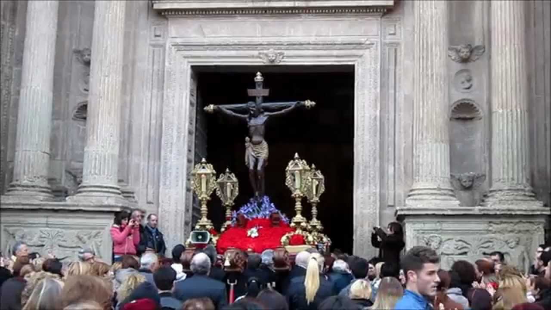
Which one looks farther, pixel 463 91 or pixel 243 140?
pixel 243 140

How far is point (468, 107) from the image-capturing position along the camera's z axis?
19.0m

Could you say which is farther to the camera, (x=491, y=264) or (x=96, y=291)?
(x=491, y=264)

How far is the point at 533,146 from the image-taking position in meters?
18.5

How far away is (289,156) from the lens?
1128 inches

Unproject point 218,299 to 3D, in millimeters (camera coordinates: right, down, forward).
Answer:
(-569, 1457, 8938)

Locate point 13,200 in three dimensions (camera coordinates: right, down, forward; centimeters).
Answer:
(-532, 93, 1805)

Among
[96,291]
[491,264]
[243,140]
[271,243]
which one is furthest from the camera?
[243,140]

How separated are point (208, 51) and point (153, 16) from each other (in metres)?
1.53

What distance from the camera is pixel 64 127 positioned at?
19.7 metres

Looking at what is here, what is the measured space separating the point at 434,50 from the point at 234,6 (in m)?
4.56

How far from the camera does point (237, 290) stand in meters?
10.9

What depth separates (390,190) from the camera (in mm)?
18875

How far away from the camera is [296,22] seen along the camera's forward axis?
19.7m

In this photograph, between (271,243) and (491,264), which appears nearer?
(491,264)

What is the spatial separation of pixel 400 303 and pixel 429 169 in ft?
36.6

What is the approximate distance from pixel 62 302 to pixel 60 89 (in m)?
13.9

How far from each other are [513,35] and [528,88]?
1.35 m

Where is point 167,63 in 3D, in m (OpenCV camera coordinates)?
(-2.40, -2.05, 19.80)

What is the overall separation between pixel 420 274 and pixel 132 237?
10747 mm

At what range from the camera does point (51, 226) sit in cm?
1777

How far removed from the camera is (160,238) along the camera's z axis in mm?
17484

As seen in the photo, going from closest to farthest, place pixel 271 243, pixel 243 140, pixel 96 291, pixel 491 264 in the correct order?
pixel 96 291, pixel 491 264, pixel 271 243, pixel 243 140
